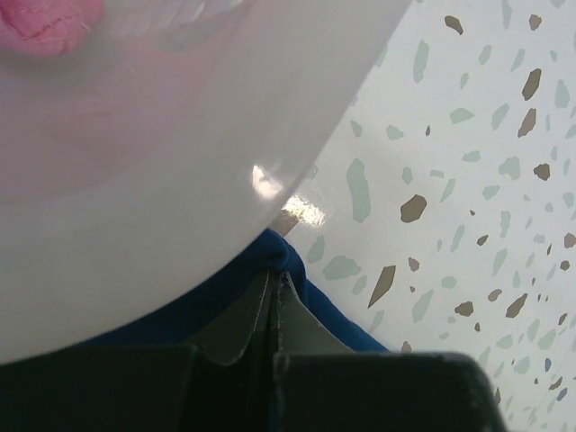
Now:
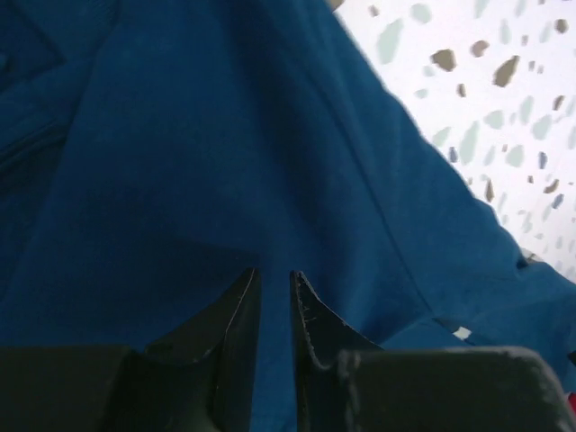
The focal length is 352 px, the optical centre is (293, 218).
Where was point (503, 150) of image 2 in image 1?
[511, 363]
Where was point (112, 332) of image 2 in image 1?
out of view
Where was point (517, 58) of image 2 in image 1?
[526, 295]
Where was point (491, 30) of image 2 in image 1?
[505, 281]
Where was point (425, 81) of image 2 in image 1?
[447, 327]
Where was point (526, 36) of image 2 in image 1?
[534, 279]
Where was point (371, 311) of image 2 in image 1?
out of view
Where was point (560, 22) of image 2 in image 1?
[563, 263]
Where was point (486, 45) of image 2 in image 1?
[500, 292]
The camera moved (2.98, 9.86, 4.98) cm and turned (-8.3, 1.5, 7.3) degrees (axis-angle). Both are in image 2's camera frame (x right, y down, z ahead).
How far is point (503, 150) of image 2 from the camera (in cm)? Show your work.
Same point in image 1: (511, 363)
Lens distortion: small
Without the rotation = (511, 363) rotated by (8.3, -1.5, -7.3) degrees = (502, 279)
Parallax in y = 279 − 150 = 129 px
Pixels from centre = 279 − 218 = 61 px
Depth = (focal length × move down − pixels from centre × move ahead) ÷ parallax = (352 × 9.86 − 61 × 4.98) ÷ 129 = (3470.72 − 303.78) ÷ 129 = 3166.94 ÷ 129 = 24.5 cm
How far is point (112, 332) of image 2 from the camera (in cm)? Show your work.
Same point in image 1: out of view, so can't triangulate
Depth by eye ≈ 13.1 cm
